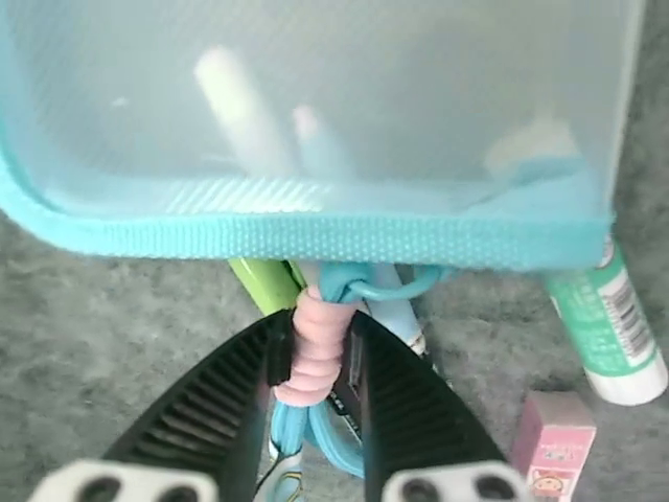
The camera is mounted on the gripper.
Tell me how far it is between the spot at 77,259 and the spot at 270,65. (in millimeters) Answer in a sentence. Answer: As the crow flies, the spot at 77,259 to the spot at 270,65 is 87 millimeters.
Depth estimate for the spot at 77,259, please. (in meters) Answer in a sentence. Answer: The estimated depth of the spot at 77,259 from the camera is 0.150 meters.
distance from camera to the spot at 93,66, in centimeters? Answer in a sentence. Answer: The spot at 93,66 is at a depth of 12.9 centimeters.
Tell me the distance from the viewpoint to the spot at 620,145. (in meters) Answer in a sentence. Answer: The spot at 620,145 has a depth from the camera of 0.124 meters.
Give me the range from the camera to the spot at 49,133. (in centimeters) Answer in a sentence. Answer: In camera coordinates, the spot at 49,133 has a depth of 13.6 centimeters.
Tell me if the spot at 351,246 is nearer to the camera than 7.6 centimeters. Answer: nope
